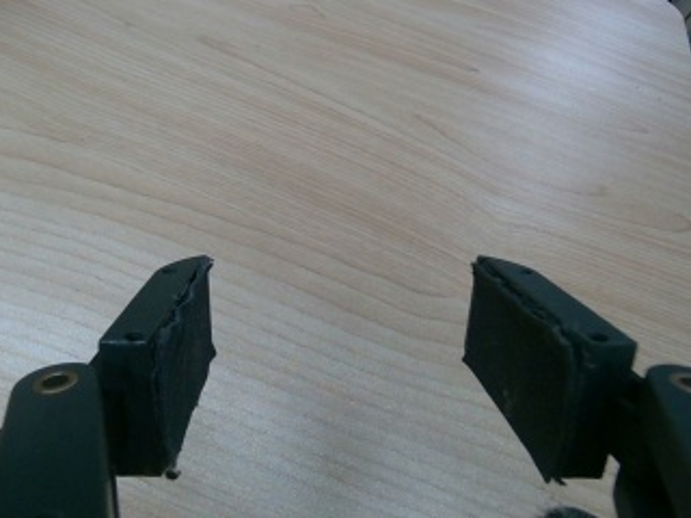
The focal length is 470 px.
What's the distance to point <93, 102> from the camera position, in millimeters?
193
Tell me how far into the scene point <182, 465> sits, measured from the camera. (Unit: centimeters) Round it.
13
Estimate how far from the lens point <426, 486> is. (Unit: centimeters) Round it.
14
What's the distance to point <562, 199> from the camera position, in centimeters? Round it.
23
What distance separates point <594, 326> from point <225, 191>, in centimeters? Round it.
14
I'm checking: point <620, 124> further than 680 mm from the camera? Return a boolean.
false
